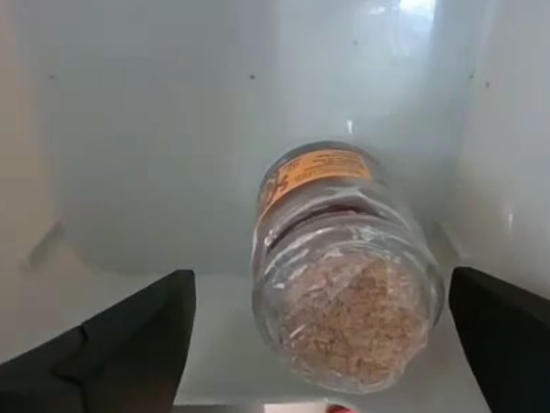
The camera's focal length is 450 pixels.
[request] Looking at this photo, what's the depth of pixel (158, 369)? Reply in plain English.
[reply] Measured from the camera, pixel (158, 369) is 8.5 centimeters away.
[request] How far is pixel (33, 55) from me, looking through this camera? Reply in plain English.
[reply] The distance from the camera to pixel (33, 55) is 11.7 centimeters.
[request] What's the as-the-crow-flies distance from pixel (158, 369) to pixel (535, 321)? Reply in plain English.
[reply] Pixel (535, 321) lies at a distance from pixel (158, 369) of about 6.9 centimeters.
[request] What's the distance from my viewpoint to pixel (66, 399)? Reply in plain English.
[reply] The estimated depth of pixel (66, 399) from the camera is 5.6 centimeters.
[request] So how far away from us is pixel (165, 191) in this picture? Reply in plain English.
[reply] The camera depth at pixel (165, 191) is 13.5 centimeters.
